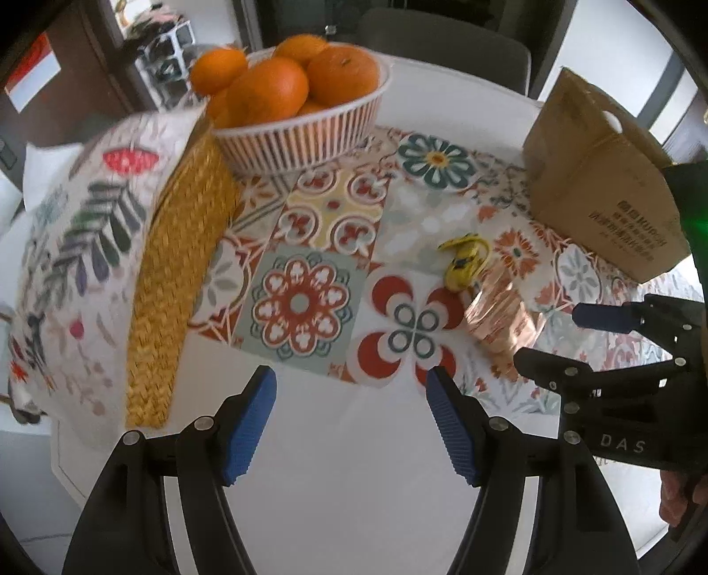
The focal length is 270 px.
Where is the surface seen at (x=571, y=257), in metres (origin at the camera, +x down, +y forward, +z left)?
(-0.049, 0.230, -0.249)

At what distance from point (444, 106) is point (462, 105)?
37 millimetres

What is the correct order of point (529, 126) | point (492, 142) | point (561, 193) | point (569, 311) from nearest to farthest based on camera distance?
point (561, 193) → point (569, 311) → point (492, 142) → point (529, 126)

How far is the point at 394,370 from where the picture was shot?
0.198 metres

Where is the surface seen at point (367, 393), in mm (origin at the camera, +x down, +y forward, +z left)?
(68, 193, -13)

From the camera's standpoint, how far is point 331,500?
0.543ft

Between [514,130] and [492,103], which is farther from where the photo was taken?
[492,103]

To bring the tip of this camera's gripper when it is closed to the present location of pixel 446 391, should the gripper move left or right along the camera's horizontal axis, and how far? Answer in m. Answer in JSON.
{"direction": "right", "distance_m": 0.036}

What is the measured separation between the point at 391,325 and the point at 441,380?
0.355 ft

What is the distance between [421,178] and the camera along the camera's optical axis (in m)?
0.259

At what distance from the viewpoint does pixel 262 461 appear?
175 millimetres

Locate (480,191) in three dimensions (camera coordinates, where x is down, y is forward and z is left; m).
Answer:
(-0.119, 0.255, -0.141)

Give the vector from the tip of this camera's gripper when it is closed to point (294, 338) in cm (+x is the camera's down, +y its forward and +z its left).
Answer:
(-0.6, 7.6, 4.3)

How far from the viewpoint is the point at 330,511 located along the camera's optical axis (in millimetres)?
162

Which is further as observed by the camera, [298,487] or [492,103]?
[492,103]

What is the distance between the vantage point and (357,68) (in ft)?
0.570

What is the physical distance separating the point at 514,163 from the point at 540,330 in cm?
22.6

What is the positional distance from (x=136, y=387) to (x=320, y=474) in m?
0.149

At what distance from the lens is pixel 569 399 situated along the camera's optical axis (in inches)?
3.32

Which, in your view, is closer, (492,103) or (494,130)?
(494,130)

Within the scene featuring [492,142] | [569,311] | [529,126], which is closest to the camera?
[569,311]

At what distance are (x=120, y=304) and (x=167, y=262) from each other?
0.078 m

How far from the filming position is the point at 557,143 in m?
0.184

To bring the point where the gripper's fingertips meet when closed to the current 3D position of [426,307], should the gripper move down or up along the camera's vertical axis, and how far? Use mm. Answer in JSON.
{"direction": "up", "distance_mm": 29}

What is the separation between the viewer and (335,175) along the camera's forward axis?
26.0 cm

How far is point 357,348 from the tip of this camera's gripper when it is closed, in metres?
0.074

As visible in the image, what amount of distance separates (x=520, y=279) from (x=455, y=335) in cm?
9.1
